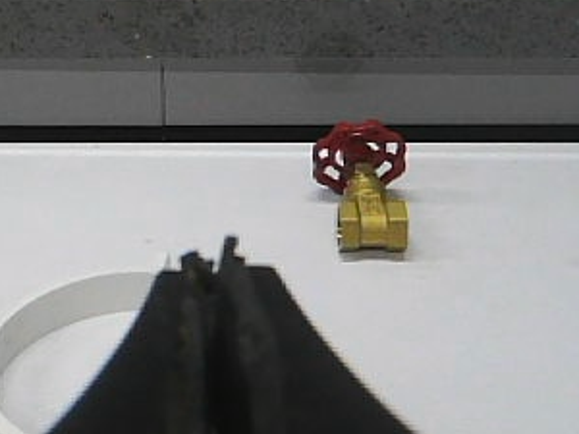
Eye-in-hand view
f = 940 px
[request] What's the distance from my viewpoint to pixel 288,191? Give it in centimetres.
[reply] It's about 54.8 cm away.
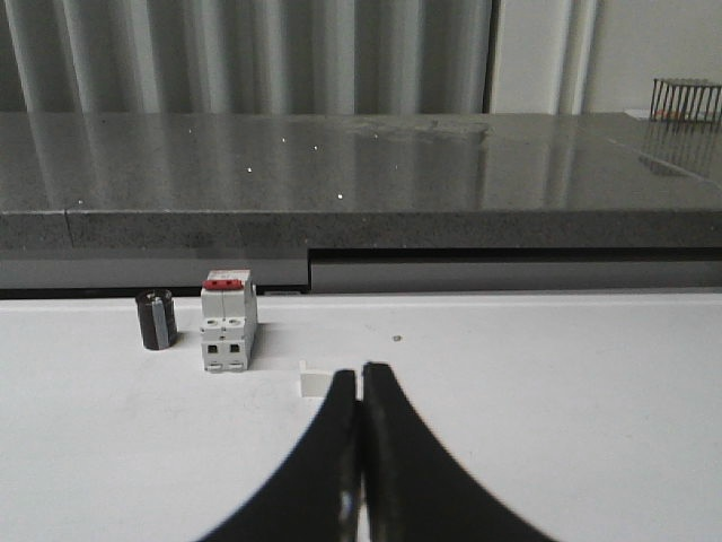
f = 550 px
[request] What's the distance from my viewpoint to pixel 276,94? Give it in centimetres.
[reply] It's about 105.0 cm away.
